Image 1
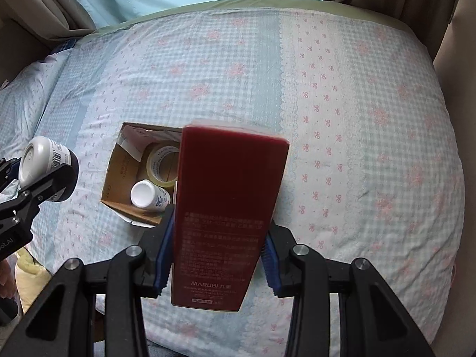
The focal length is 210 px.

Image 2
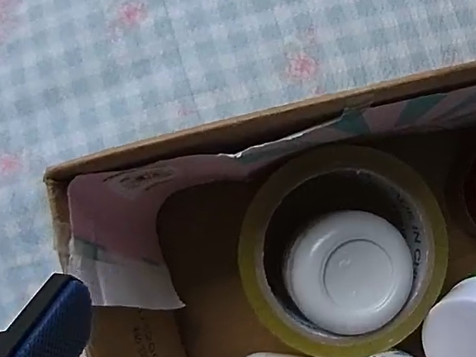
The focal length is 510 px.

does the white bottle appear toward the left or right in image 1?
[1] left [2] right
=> 1
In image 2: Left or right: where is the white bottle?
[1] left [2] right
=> 2
